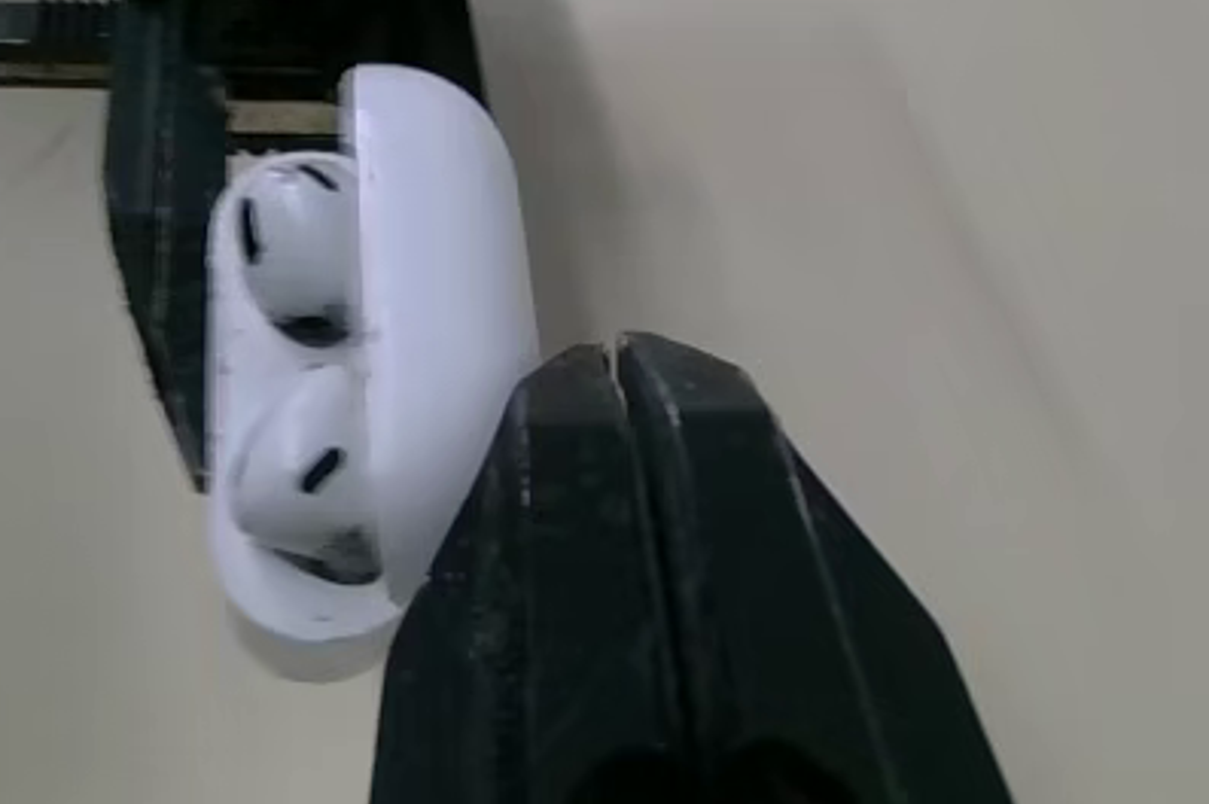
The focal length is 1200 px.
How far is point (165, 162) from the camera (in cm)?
13.4
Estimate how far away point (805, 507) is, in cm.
7.1
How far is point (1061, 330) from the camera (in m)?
0.24
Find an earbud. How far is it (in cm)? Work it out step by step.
Position in the image: (296, 482)
Edge pixels: (292, 381), (306, 563)
Size in the image = sqrt((306 - 292)^2 + (563 - 381)^2) = 183 px
True size: about 1.4 cm
Distance from the camera = focal length * true size / size in the image = 1200 * 1.4 / 183 = 9.2 cm
